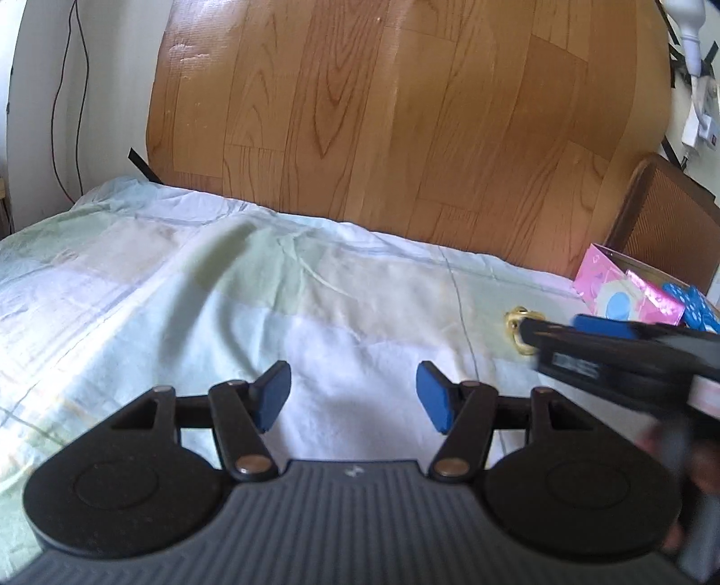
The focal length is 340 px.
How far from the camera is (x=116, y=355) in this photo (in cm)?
15.8

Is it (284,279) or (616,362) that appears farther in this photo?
(284,279)

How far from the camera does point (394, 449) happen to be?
0.156 meters

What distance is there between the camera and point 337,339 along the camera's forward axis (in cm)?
22.6

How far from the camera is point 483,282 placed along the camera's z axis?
1.158 ft

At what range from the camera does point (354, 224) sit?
16.69 inches

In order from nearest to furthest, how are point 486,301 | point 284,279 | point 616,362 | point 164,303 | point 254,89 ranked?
point 616,362 → point 164,303 → point 284,279 → point 486,301 → point 254,89

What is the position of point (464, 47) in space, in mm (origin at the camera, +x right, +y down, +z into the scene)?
(133, -284, 303)

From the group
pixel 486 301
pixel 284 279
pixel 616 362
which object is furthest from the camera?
pixel 486 301

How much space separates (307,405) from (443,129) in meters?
0.344

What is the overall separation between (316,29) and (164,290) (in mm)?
344

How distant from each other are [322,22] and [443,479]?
44.4 centimetres

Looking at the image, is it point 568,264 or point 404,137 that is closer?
point 404,137

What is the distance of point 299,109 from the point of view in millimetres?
369

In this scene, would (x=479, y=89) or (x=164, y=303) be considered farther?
(x=479, y=89)

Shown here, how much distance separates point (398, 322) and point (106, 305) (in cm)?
22.9

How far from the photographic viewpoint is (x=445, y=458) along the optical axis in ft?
0.204

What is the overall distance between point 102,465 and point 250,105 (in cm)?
43.1

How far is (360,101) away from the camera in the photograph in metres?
0.356

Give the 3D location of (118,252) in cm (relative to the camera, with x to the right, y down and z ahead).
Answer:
(-23.4, -3.8, 27.7)

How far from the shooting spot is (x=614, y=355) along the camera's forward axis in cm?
10.6

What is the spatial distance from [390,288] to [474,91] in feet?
0.852

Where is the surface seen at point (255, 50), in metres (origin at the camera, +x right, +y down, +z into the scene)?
(-0.121, -0.304, 0.335)
